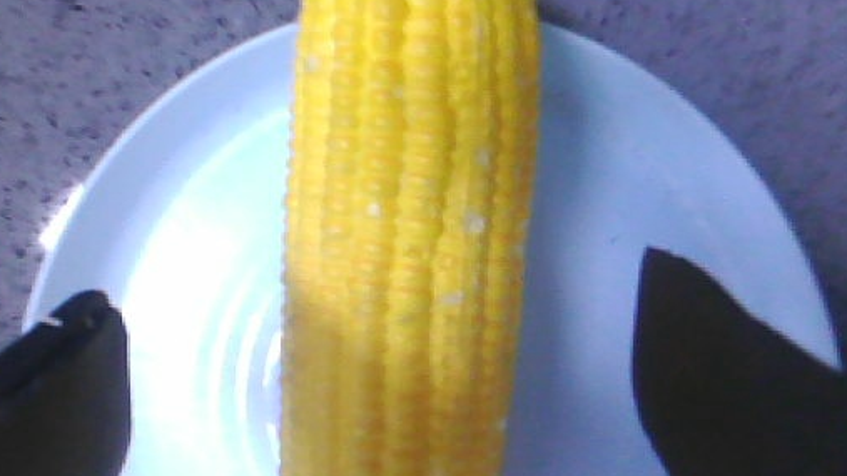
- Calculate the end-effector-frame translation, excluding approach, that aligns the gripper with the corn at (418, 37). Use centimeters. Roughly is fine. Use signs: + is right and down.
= 1, -3
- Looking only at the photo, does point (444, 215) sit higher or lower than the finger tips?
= higher
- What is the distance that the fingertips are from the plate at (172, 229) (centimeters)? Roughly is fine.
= 11
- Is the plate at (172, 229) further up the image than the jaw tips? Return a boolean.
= true
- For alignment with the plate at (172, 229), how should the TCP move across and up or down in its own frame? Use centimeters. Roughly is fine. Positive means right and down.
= -5, 3
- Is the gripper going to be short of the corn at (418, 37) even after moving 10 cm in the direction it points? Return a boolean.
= false
